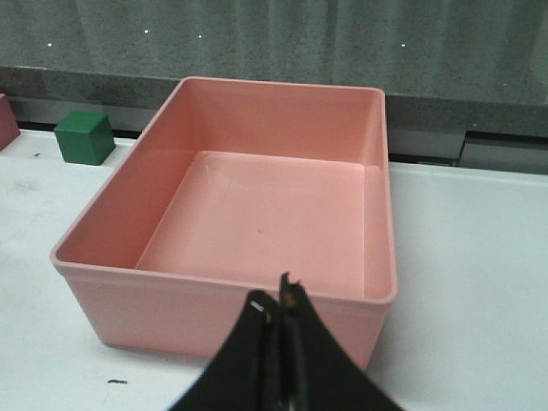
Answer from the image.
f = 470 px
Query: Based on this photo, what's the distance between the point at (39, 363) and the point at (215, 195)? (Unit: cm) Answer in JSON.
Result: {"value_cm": 24.4}
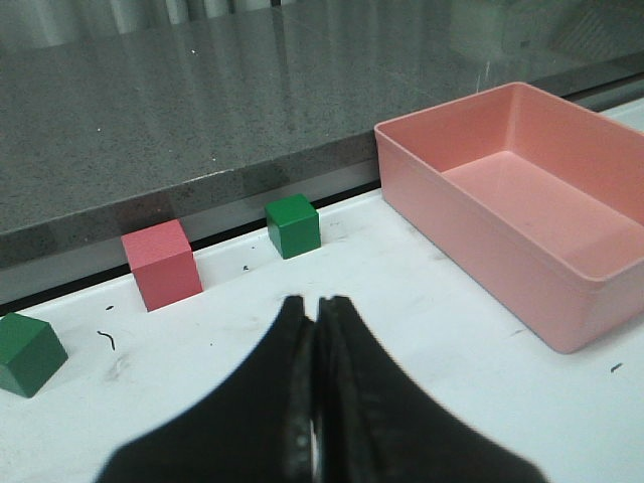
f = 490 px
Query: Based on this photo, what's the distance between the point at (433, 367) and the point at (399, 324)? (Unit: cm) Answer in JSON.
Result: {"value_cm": 5.5}
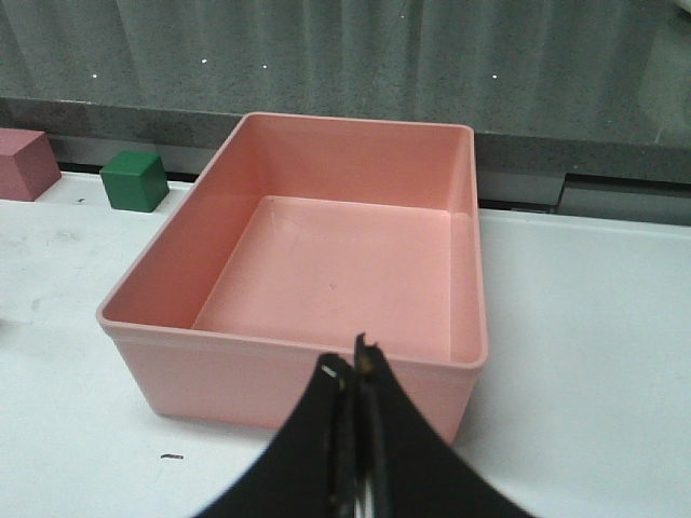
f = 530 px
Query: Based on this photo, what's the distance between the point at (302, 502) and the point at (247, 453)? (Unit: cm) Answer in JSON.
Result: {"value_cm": 32.9}
